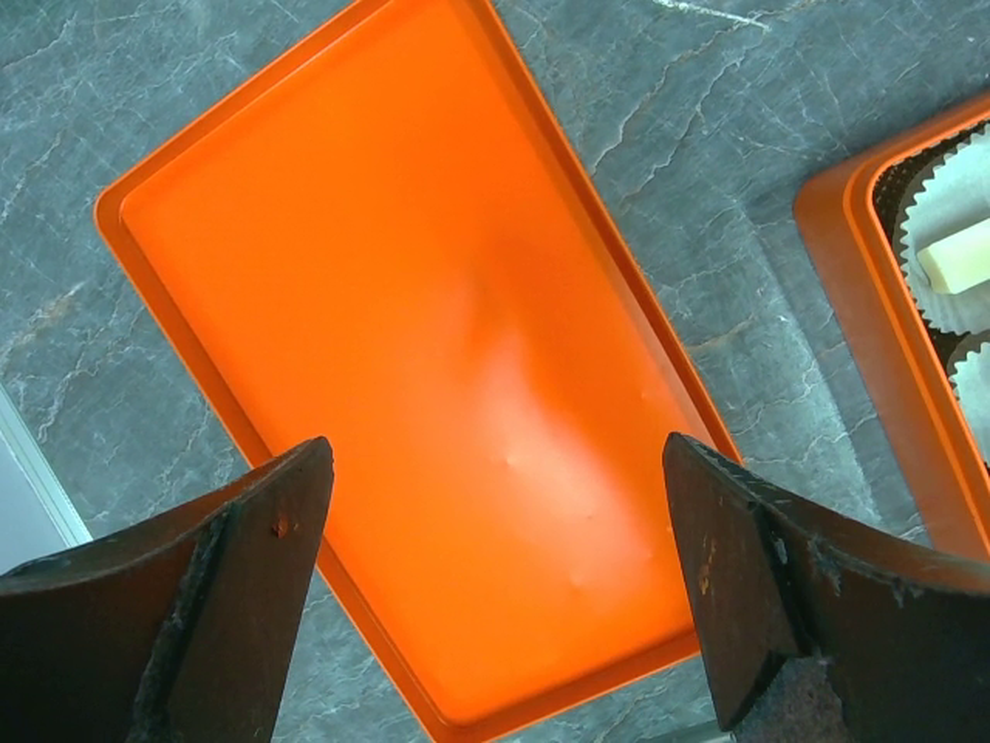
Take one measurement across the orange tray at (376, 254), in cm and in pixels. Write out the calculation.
Actual span ~ 33.2 cm
Opposite edges: (264, 70), (649, 673)
Span in pixels = sqrt((649 - 264)**2 + (673 - 70)**2) = 715 px
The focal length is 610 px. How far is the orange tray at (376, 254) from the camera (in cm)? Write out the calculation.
Depth = focal length * actual span / span in pixels = 610 * 33.2 / 715 = 28.3 cm
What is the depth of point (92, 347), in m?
0.301
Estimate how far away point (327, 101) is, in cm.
26.5
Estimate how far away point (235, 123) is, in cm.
27.1
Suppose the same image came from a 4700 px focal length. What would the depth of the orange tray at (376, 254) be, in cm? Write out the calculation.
Depth = focal length * actual span / span in pixels = 4700 * 33.2 / 715 = 218.2 cm
